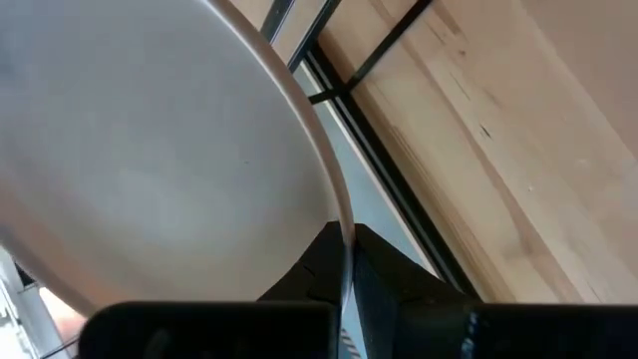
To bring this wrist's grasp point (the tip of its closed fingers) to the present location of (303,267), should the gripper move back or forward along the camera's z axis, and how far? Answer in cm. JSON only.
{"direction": "back", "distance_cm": 3.6}

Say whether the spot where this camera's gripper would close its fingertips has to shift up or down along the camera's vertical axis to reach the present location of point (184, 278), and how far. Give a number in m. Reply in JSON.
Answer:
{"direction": "down", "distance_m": 0.031}

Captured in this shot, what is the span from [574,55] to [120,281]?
13.13 inches

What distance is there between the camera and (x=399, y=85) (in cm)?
34.2

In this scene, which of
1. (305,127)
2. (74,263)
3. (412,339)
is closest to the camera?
(412,339)

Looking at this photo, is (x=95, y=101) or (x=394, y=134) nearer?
(x=95, y=101)

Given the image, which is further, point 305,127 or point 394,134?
point 394,134

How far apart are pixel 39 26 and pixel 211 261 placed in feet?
0.375

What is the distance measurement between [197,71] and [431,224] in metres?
0.329

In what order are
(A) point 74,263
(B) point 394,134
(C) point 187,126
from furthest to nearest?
(B) point 394,134
(A) point 74,263
(C) point 187,126

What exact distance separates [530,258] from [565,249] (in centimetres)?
3.2

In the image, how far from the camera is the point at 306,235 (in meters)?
0.122

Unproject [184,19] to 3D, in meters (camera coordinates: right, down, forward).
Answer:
(-0.039, -0.046, 0.091)

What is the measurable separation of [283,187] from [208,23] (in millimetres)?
57

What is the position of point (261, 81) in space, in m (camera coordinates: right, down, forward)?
(-0.017, -0.029, 0.093)

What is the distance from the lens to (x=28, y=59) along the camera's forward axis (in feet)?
0.410

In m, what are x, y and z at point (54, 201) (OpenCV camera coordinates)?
(-0.136, 0.010, 0.163)

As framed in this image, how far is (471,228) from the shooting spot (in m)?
0.341

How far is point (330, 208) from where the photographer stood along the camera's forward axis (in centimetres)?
10.6

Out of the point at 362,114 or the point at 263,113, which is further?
the point at 362,114

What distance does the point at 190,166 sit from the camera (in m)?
0.135

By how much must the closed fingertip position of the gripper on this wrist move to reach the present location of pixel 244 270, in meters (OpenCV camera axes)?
(-0.046, 0.022, 0.040)

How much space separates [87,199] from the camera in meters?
0.163

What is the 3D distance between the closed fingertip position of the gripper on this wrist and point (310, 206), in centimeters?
1.8

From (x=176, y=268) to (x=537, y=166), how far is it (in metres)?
0.287

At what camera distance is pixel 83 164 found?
0.502 feet

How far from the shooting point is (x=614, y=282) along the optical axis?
10.34 inches
